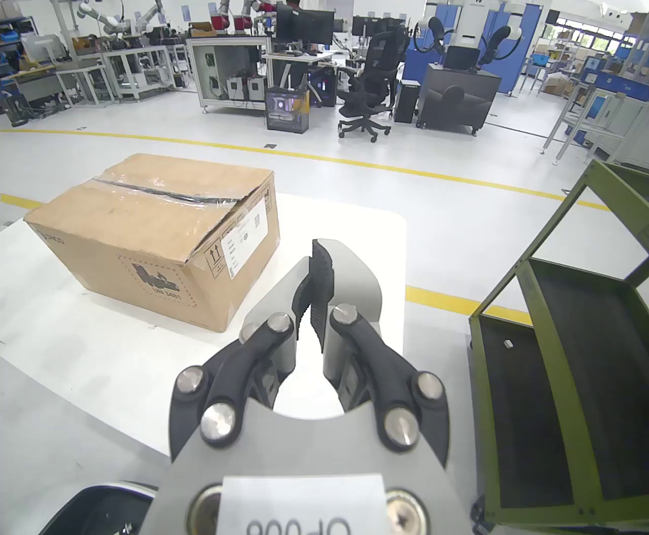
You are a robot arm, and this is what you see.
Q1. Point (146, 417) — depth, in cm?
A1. 21.8cm

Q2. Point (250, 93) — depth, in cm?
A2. 218.6cm

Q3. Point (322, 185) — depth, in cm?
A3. 140.2cm

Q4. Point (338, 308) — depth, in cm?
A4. 8.8cm

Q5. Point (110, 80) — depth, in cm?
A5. 255.2cm

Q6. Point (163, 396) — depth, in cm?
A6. 23.0cm

